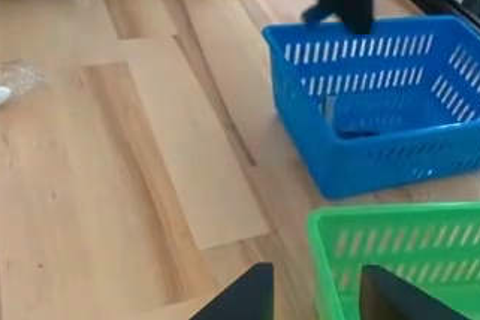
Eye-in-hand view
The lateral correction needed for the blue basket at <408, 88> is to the right.
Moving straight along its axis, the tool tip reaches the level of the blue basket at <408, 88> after 27.8 cm.
